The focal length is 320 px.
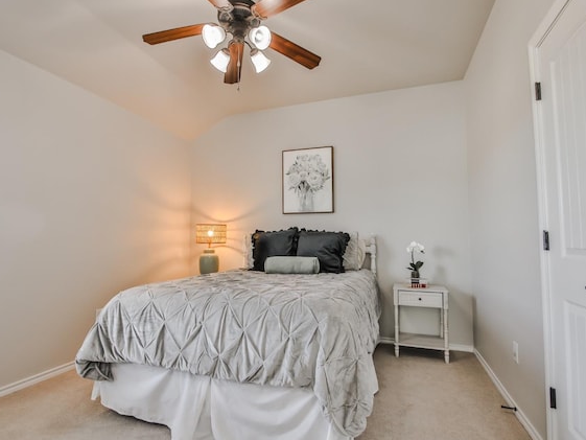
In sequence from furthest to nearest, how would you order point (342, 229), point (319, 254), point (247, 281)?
point (342, 229), point (319, 254), point (247, 281)

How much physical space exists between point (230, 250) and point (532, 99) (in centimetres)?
342

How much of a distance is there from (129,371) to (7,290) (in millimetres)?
1288

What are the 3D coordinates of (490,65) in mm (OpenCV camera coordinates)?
(1534, -1203, 2541)

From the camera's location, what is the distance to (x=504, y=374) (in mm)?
2339

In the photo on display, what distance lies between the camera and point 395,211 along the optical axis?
362 centimetres

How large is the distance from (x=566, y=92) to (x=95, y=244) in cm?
367

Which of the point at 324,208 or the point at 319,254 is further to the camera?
the point at 324,208

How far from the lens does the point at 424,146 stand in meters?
3.57

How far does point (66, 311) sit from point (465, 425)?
3227 millimetres

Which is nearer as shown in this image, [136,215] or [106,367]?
[106,367]

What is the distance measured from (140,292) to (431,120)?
130 inches

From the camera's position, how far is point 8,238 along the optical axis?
243cm

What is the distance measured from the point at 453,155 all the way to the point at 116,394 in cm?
368

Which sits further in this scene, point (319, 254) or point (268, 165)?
point (268, 165)

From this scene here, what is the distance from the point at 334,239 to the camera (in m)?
3.29

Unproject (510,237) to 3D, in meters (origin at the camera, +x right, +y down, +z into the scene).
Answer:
(1.45, 0.12, 2.18)

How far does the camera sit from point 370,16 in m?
2.53

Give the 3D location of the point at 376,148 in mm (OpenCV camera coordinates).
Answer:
(961, -820, 3730)

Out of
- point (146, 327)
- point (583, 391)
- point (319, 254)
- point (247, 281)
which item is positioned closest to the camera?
point (583, 391)

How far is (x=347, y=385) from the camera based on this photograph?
1.55m

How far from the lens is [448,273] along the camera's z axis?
341 cm

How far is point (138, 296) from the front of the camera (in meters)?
2.04
